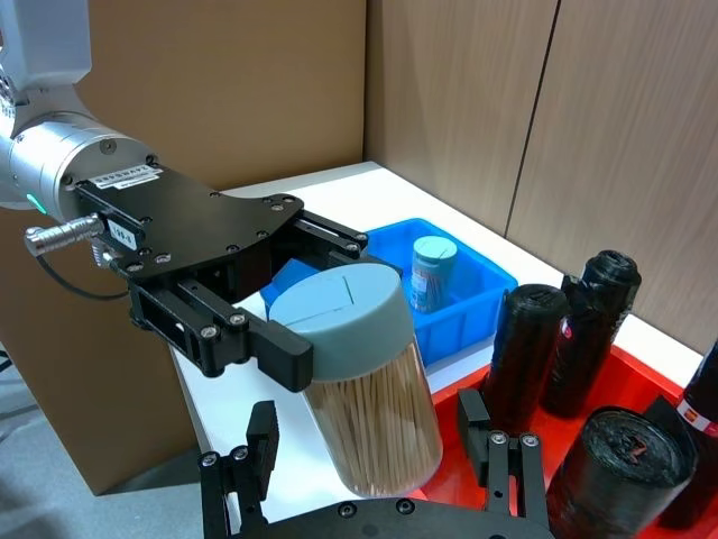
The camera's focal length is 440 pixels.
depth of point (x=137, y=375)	0.88 m
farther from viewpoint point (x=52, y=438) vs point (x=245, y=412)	Point (x=52, y=438)
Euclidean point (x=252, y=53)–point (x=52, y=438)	1.05 m
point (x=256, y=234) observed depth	0.18 m
